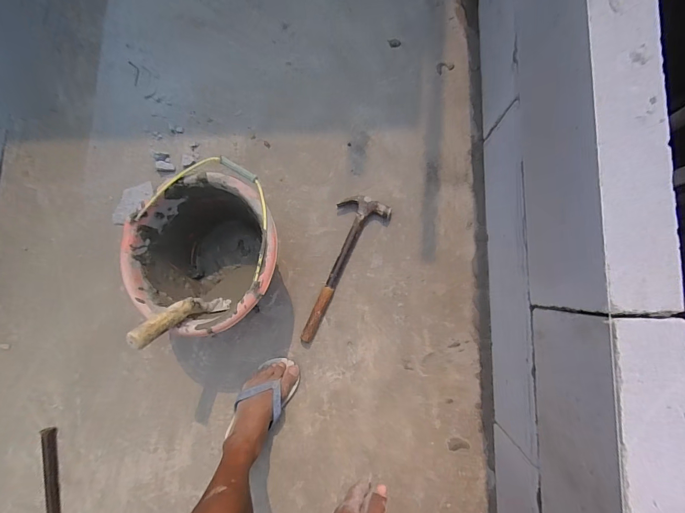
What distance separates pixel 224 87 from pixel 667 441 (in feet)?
3.324

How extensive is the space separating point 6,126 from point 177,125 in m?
0.422

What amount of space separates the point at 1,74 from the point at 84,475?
0.975m

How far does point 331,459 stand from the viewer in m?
0.787

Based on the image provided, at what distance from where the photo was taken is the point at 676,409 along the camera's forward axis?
0.363 metres

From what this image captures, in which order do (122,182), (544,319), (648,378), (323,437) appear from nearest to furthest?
(648,378)
(544,319)
(323,437)
(122,182)

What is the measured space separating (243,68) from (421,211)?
562mm

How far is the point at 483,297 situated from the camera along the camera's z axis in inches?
30.59

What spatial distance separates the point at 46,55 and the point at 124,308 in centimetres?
67.3

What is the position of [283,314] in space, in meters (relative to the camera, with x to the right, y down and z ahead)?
(-0.136, 0.133, 0.824)

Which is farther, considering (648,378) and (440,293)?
(440,293)

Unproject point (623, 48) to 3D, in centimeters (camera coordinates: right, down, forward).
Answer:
(31.2, -23.0, 39.9)

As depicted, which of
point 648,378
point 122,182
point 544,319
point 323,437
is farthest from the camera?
point 122,182

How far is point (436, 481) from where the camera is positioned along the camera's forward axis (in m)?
0.754

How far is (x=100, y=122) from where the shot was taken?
2.950 feet

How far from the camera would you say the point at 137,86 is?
90.7cm

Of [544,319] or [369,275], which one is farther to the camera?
[369,275]

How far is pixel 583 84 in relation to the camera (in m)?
0.414

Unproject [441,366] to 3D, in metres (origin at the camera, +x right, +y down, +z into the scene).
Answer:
(0.215, 0.238, 0.781)

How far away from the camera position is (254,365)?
0.822 metres

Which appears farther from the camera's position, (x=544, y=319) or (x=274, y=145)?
(x=274, y=145)

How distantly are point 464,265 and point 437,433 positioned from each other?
0.364 metres

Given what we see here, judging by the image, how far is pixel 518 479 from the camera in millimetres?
629
